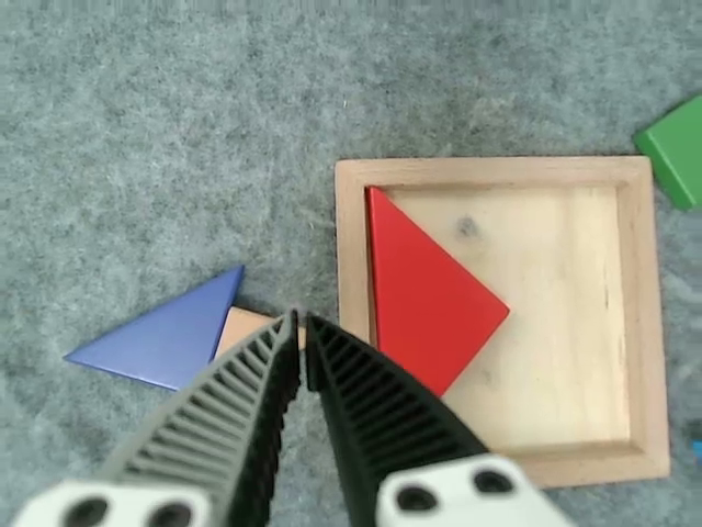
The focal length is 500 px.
Range to the tray seen at column 351, row 273 in mm?
That's 160 millimeters.
What is the depth value of the red triangle seen at column 422, row 296 in mm?
Looks like 159 millimeters.
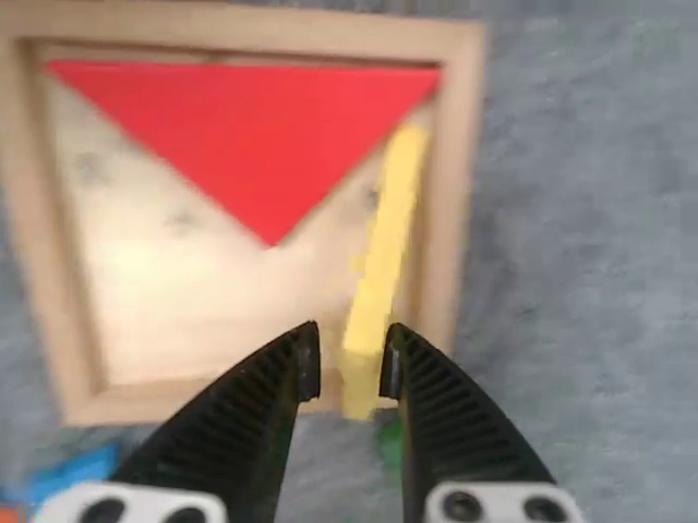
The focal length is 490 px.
Range to the red triangle seen at column 252, row 125 in mm?
That's 145 millimeters.
What is the depth value of the square wooden tray seen at column 460, row 163 in mm?
Looks like 160 millimeters.
